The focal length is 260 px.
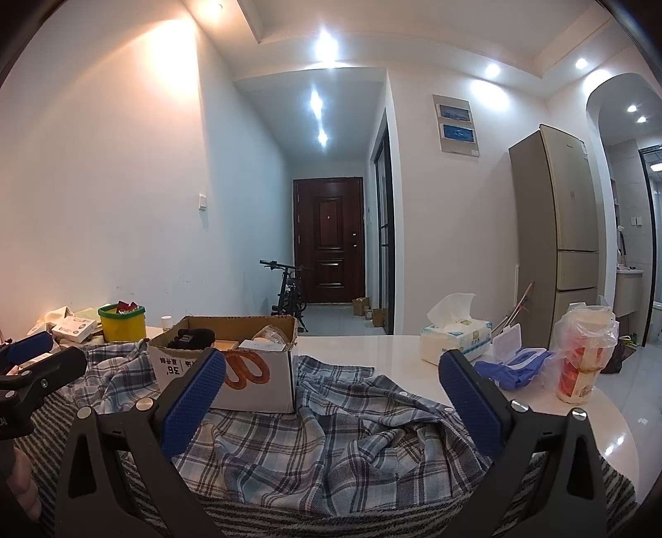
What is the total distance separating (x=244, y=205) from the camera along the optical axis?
6.923 feet

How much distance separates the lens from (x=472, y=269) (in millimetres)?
1582

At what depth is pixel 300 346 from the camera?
22.27 inches

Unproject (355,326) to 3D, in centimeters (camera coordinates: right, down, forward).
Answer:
(32.2, 62.5, 313.9)

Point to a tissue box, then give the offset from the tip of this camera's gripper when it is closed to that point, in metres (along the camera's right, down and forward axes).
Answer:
(455, 337), offset (0.214, 0.069, 0.260)

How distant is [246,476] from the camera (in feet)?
0.546

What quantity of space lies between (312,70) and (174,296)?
6.278ft

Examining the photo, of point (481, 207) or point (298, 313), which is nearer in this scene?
point (481, 207)

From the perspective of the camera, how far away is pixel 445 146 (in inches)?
59.21

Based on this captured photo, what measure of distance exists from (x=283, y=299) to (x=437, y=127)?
204.0 centimetres

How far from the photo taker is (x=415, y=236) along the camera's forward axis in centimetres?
158.8

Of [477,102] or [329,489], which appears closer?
[329,489]

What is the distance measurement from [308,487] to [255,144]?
271.4 centimetres

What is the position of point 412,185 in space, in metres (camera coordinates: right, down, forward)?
(0.551, -0.603, 1.555)

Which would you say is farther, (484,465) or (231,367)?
(231,367)

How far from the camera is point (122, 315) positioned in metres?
0.448

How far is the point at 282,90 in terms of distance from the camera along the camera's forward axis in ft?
6.015

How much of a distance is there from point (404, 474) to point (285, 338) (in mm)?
236
